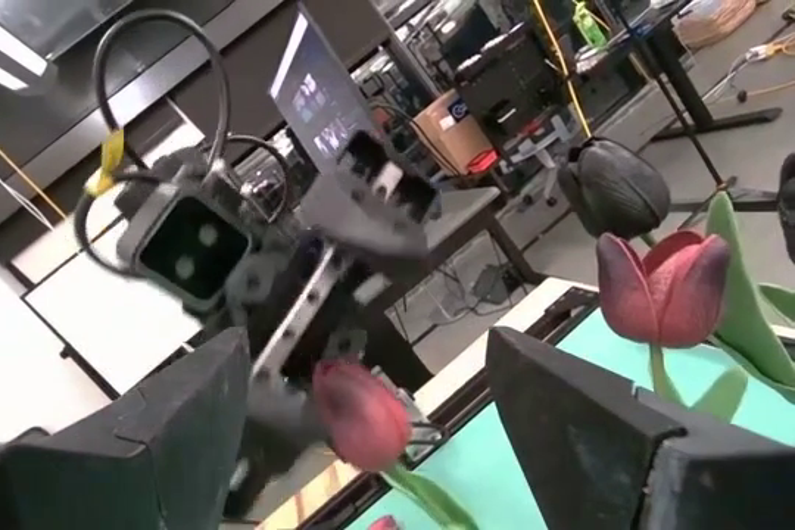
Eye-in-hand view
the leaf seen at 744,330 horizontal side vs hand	Right
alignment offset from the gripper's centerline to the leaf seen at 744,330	Right 0.155 metres; down 0.036 metres
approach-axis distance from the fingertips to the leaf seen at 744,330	0.074 metres
